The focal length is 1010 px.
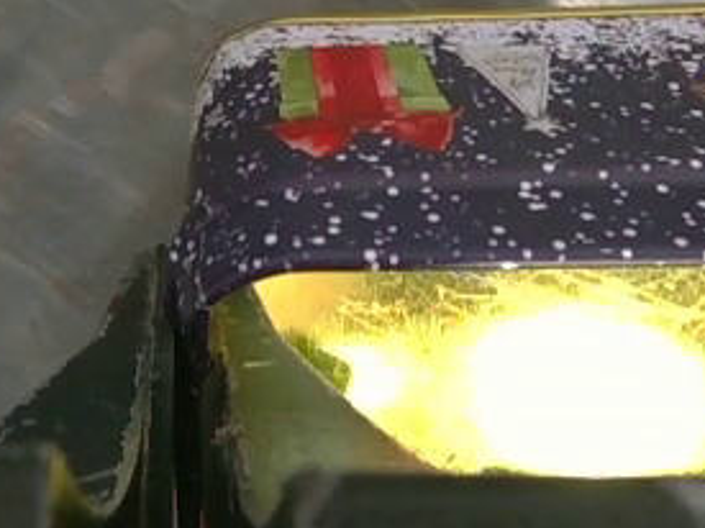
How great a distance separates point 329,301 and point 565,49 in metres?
0.052

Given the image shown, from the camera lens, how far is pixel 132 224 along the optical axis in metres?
0.178

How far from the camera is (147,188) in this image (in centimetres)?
17.6

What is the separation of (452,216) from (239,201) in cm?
2.2

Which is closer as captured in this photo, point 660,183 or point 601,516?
point 601,516

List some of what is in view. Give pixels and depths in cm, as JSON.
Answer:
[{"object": "speckled wall", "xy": [601, 129], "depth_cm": 11.4}]

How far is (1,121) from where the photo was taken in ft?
0.514

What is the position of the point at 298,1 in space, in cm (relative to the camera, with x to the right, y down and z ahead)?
(-0.9, -4.6, 17.1)

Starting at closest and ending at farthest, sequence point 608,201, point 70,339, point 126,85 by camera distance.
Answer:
point 608,201 → point 126,85 → point 70,339

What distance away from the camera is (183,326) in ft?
0.359

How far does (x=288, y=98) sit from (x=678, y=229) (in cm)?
4.5

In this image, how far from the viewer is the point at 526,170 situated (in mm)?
107

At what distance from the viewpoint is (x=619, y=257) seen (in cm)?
10.0

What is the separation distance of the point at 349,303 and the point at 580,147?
56 millimetres

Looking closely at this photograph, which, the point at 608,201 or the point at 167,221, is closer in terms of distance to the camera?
the point at 608,201

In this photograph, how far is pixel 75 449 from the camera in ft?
0.249

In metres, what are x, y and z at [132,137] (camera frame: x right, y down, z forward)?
(-0.038, -0.022, 0.169)

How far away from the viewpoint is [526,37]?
13.4 centimetres
